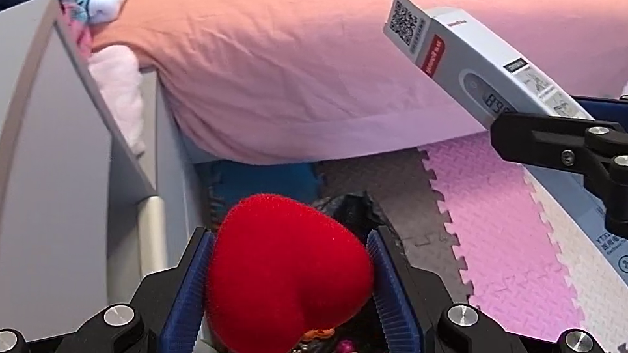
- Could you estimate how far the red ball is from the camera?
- 3.8 inches.
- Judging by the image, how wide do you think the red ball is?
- 1.7 inches.
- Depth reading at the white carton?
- 5.8 inches.
